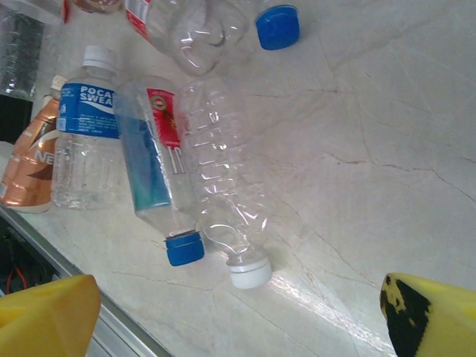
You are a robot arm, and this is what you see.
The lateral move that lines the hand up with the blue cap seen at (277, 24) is 3cm right.
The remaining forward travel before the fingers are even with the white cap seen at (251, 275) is 9cm.
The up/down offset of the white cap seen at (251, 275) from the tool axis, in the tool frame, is 8cm down.
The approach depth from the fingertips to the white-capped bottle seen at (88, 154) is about 19cm.
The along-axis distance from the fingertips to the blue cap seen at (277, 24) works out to 16cm.
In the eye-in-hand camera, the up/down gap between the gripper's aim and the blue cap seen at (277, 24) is 8cm up.
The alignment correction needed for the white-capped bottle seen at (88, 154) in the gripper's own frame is 14cm left and 3cm down.
